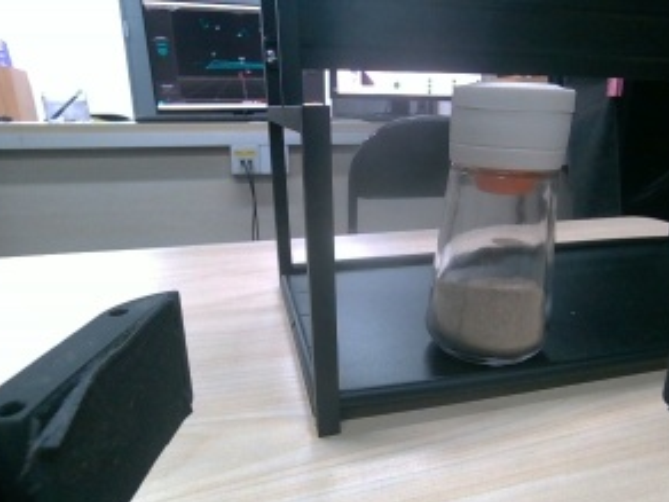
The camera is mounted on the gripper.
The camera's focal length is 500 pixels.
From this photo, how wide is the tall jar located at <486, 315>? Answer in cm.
6.8 centimeters

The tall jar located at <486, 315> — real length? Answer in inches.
6.6 inches

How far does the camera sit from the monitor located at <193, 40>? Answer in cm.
171.4 centimeters

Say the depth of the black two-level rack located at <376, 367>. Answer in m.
0.319 meters

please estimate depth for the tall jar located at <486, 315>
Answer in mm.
312 millimeters

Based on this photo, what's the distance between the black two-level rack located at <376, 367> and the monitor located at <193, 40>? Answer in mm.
1768 millimeters

